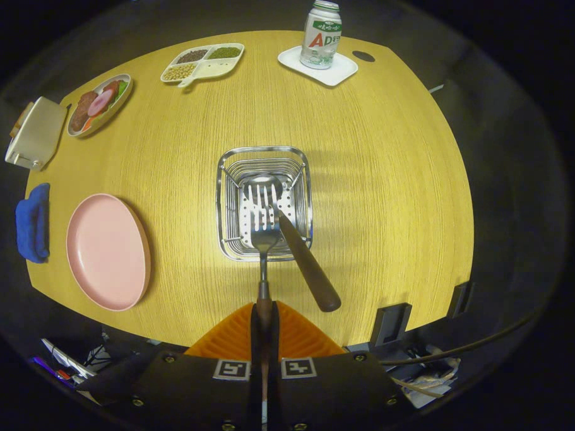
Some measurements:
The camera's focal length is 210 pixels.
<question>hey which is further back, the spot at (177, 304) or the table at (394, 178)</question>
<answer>the table at (394, 178)</answer>
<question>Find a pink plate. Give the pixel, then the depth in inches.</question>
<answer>(108, 251), 9 inches</answer>
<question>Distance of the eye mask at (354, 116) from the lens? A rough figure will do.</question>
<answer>not visible</answer>
